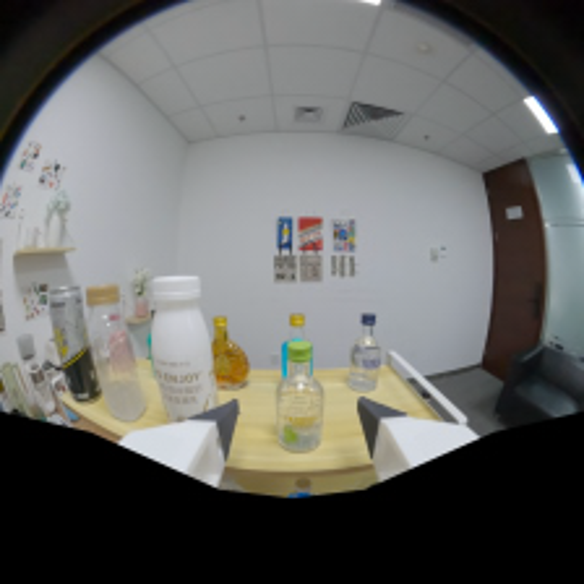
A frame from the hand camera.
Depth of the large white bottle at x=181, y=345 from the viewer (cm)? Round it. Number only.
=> 15
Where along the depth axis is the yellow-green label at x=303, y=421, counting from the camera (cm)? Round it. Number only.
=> 16
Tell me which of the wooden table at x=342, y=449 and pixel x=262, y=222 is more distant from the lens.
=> pixel x=262, y=222
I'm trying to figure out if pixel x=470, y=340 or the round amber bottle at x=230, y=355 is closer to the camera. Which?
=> round amber bottle at x=230, y=355
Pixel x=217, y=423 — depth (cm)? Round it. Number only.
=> 9
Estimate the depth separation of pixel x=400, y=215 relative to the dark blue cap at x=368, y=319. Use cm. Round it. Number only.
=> 163
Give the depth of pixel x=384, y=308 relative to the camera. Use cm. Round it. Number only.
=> 198
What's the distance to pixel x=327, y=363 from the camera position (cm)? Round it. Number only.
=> 204
